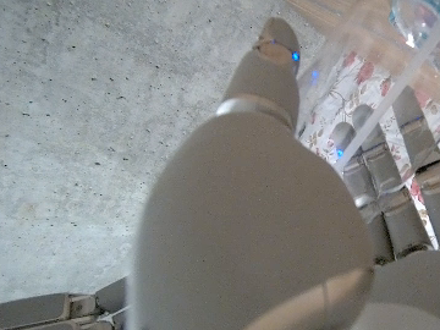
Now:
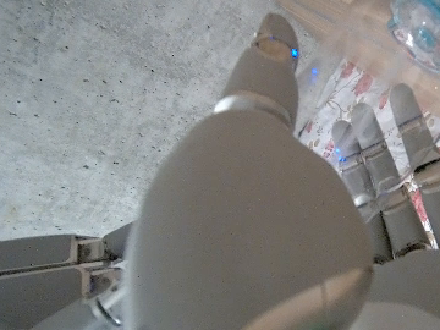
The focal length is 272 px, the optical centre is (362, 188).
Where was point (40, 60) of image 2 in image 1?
[49, 60]
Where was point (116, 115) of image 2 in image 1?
[124, 112]
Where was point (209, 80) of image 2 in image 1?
[212, 73]
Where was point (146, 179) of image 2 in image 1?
[155, 173]
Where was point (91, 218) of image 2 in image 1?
[104, 213]
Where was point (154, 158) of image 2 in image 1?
[162, 153]
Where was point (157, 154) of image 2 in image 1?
[164, 149]
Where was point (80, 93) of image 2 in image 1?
[88, 91]
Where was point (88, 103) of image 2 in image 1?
[97, 101]
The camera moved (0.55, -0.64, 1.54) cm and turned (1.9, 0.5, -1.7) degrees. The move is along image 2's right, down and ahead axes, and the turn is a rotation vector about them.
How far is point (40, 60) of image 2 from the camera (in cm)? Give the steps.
Same point in image 1: (49, 60)
Lens distortion: small, but non-square pixels can throw off triangulation
Estimated depth ≈ 53.6 cm
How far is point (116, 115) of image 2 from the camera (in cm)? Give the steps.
Same point in image 1: (124, 112)
Lens distortion: small, but non-square pixels can throw off triangulation
Estimated depth ≈ 65.6 cm
